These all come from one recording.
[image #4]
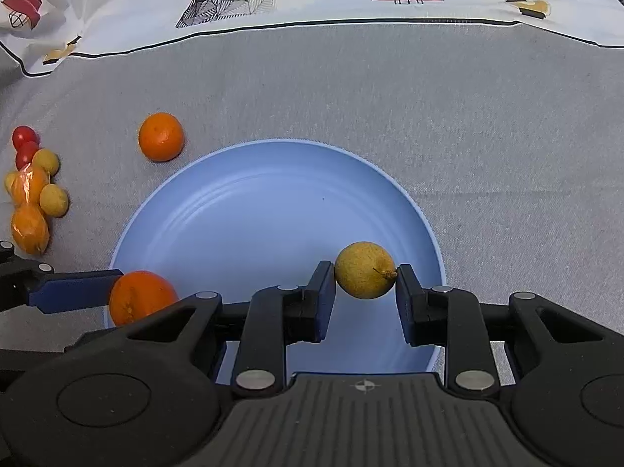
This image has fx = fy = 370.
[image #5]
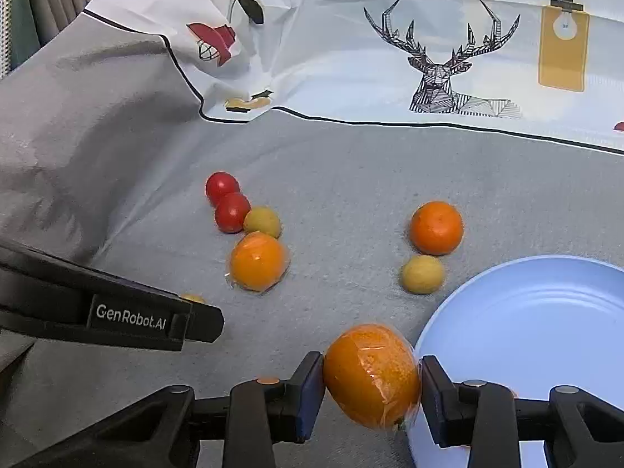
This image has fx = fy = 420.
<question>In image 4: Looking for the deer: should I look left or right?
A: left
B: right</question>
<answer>A</answer>
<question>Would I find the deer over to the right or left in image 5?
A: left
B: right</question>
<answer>B</answer>
